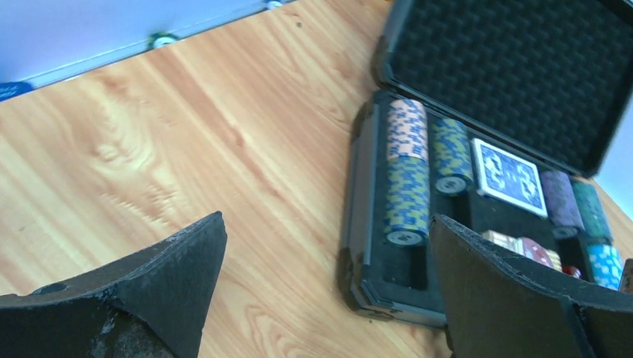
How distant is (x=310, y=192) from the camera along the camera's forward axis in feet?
1.066

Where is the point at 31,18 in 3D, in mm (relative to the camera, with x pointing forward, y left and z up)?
(261, 203, 114)

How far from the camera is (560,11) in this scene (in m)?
0.397

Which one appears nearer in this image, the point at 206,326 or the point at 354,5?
the point at 206,326

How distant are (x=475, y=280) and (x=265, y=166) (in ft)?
0.775

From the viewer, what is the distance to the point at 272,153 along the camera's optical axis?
326 mm

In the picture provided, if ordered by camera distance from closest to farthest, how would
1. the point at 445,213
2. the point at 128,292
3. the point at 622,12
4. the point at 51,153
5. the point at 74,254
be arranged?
the point at 128,292 < the point at 74,254 < the point at 51,153 < the point at 445,213 < the point at 622,12

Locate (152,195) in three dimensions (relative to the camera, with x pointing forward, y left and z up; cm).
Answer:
(26.7, 12.0, -1.3)

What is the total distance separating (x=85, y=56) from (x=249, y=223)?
0.206 m

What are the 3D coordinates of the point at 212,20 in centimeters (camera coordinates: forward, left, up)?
(38.8, 11.2, 17.1)

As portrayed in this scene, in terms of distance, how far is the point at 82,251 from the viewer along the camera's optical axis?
0.234 metres

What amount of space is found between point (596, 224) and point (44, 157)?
1.710 ft

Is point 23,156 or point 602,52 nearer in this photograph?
point 23,156

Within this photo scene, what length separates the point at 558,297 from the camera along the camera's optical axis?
0.067m

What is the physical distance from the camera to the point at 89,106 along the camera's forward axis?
0.276 meters

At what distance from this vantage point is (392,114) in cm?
33.4

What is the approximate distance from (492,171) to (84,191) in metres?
0.353

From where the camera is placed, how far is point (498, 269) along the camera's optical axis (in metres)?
0.089

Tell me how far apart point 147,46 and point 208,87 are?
0.289 ft

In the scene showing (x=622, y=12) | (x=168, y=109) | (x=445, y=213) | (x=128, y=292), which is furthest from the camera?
(x=622, y=12)

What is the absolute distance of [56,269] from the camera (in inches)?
8.82

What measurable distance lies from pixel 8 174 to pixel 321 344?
0.242 m

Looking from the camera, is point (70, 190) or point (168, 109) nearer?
point (70, 190)
